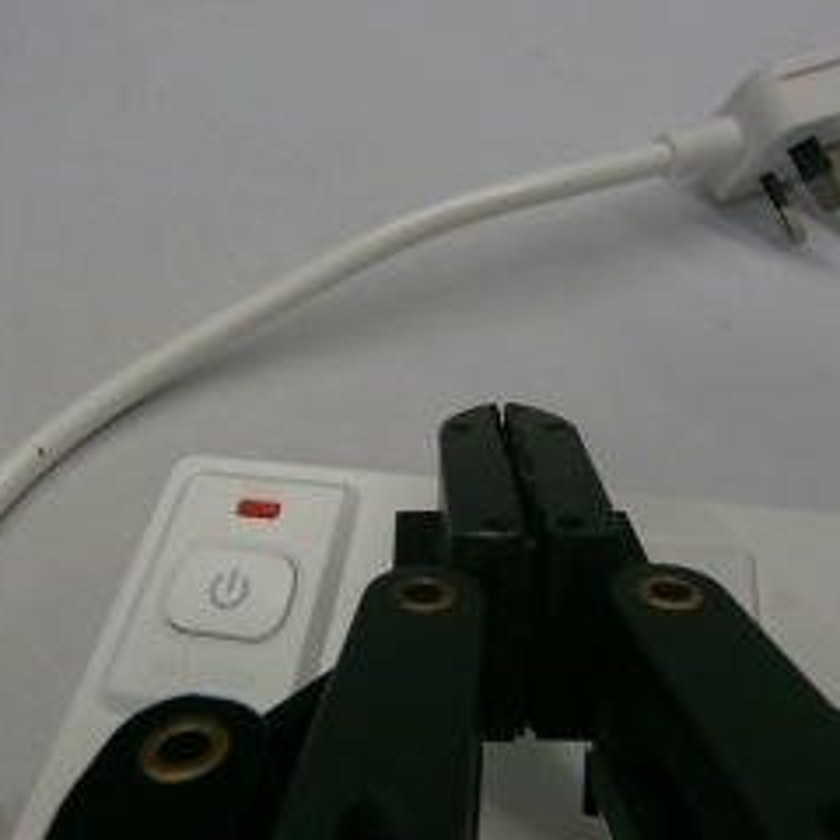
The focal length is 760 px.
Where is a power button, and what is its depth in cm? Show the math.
Position in the image: (229, 600)
Opposite edges: (172, 585), (287, 601)
Apparent size = √((287 - 172)² + (601 - 585)²) = 116 px
Actual size ≈ 1.7 cm
Distance = focal length · actual size / apparent size = 760 · 1.7 / 116 = 11.1 cm
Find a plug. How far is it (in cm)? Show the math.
Position in the image: (817, 96)
Opposite edges: (780, 60), (823, 211)
Apparent size = √((823 - 780)² + (211 - 60)²) = 157 px
Actual size ≈ 3.4 cm
Distance = focal length · actual size / apparent size = 760 · 3.4 / 157 = 16.5 cm
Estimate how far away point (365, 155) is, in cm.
21.6
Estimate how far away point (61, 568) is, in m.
0.141
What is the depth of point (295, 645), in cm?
10.3
